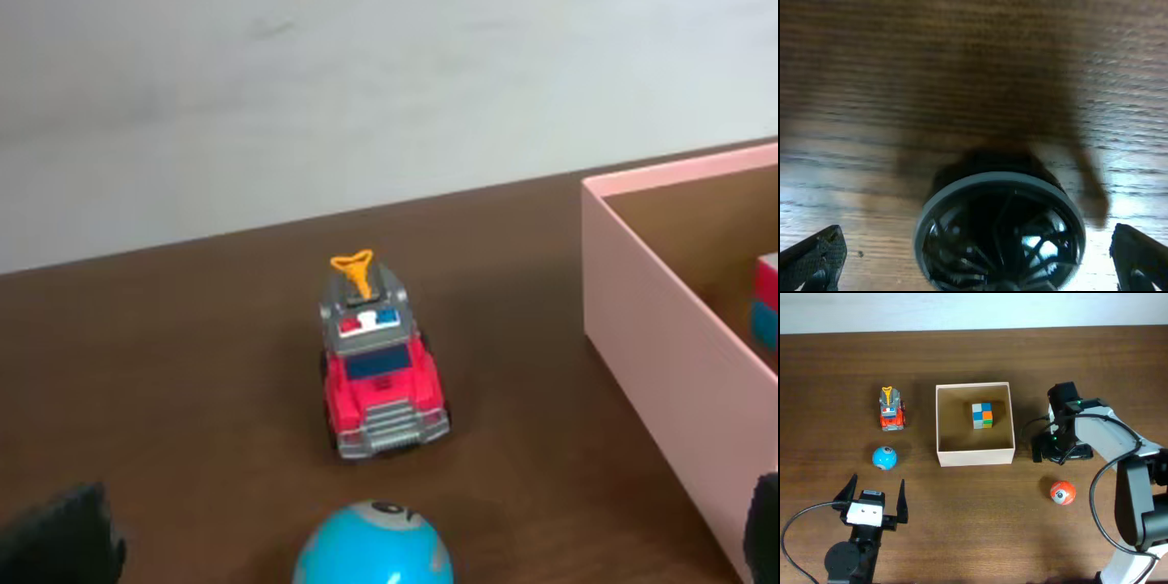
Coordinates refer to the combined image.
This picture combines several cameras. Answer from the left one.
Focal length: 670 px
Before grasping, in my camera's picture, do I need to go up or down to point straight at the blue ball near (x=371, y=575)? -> Down, as the camera sees it.
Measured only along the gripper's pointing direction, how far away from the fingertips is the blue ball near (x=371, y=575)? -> The blue ball near (x=371, y=575) is 8.8 cm ahead.
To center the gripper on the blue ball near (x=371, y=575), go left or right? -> Hmm, left.
